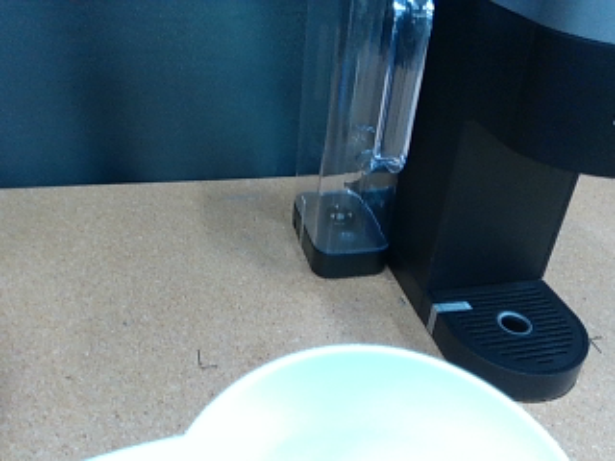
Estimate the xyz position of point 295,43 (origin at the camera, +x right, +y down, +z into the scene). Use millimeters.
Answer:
(-25, -209, 661)

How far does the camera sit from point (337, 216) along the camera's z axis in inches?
21.15

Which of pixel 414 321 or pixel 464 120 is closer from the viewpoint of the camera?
pixel 464 120

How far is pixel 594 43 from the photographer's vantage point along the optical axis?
1.052 feet

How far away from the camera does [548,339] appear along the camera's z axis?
1.575 ft

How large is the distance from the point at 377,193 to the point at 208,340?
198 mm

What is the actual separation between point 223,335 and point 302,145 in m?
0.204

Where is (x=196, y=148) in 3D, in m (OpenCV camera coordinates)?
(-0.143, -0.096, 0.700)

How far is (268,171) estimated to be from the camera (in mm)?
737

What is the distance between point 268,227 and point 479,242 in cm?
23.8

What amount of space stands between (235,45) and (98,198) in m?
0.228

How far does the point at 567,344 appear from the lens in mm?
476

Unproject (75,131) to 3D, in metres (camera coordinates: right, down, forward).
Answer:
(-0.271, -0.110, 0.665)

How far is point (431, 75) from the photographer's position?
1.546 ft

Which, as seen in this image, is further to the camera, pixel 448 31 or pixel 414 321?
pixel 414 321

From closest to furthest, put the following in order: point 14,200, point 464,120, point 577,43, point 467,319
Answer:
point 577,43 < point 464,120 < point 467,319 < point 14,200

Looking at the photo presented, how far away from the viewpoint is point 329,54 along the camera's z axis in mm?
470

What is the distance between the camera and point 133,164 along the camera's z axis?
69.6cm

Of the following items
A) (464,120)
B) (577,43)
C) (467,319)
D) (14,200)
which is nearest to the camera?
(577,43)

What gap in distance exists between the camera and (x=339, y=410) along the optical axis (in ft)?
0.423

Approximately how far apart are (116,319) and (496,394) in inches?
17.23

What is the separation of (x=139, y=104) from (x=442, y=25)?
36.2 cm

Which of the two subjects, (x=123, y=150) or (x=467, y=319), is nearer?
(x=467, y=319)
